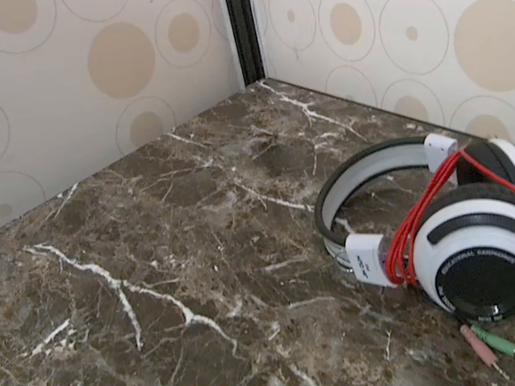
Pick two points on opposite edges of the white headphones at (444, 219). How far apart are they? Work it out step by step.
Real span ≈ 12.9 cm
Opposite edges: (418, 285), (477, 138)
Apparent span = √((477 − 418)² + (285 − 138)²) = 158 px
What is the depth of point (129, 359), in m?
0.416
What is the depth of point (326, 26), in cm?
74.9
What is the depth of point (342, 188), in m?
0.526
